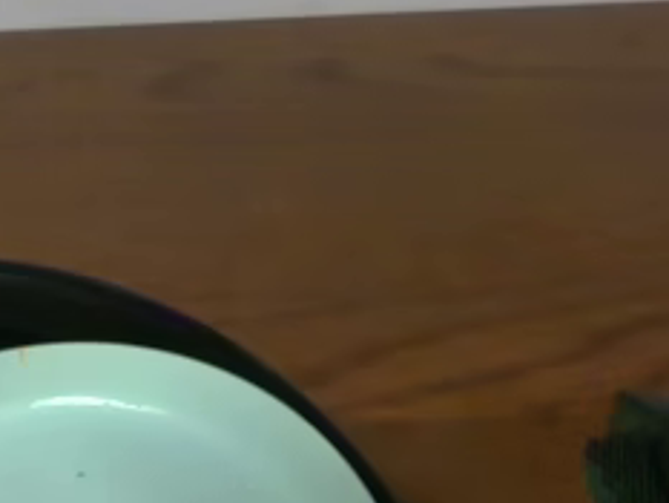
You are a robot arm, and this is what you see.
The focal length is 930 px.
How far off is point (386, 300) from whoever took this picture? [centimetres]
Approximately 39.3 centimetres.
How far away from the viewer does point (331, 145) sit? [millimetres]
Approximately 490 millimetres.
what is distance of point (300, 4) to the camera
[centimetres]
Approximately 60.7 centimetres.
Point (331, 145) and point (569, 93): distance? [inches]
Approximately 5.7 inches.
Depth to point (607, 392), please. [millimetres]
Approximately 363 millimetres.
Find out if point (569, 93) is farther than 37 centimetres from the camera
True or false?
True.
